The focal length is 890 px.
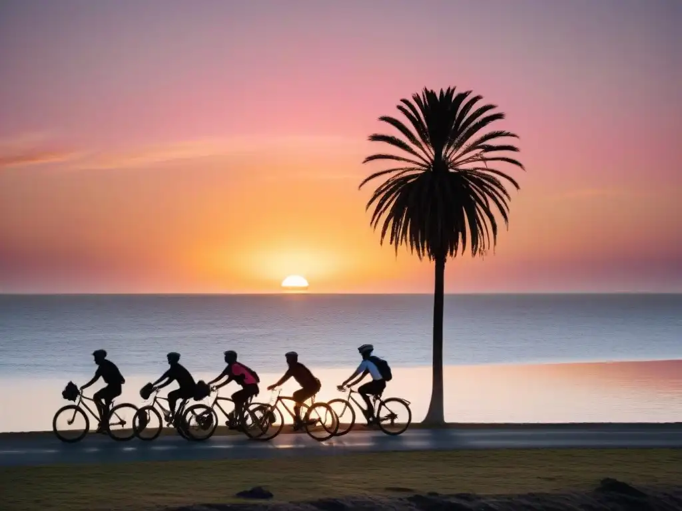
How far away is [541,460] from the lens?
18.7 m

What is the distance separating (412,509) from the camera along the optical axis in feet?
46.7

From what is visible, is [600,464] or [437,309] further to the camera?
[437,309]

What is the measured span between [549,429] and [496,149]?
33.9 ft

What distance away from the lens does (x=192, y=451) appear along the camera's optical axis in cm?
1959

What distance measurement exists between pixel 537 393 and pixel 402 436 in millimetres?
32754

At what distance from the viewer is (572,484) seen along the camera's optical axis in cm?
1631

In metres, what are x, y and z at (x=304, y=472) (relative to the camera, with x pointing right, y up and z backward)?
(-0.69, -4.15, -16.98)

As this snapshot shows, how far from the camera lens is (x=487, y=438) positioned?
22391 mm

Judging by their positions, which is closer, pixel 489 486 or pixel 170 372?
pixel 489 486

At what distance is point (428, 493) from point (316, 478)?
7.81 ft

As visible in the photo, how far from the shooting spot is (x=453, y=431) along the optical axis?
2414 cm

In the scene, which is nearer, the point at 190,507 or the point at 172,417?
the point at 190,507

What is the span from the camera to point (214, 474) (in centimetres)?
1677

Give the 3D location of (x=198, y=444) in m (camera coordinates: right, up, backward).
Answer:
(-3.30, -4.38, -20.58)

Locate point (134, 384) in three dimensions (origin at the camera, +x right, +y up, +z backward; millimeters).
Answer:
(-13238, -8319, -57188)

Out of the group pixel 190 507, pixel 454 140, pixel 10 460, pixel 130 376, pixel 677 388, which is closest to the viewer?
pixel 190 507

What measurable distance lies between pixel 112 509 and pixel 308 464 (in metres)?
4.96

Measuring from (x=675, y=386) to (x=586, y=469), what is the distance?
41.1m

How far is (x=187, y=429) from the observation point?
2108 centimetres

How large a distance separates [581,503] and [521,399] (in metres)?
35.3

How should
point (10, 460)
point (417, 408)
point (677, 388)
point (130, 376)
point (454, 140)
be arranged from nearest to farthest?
point (10, 460)
point (454, 140)
point (417, 408)
point (677, 388)
point (130, 376)

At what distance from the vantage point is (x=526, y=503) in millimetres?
14734
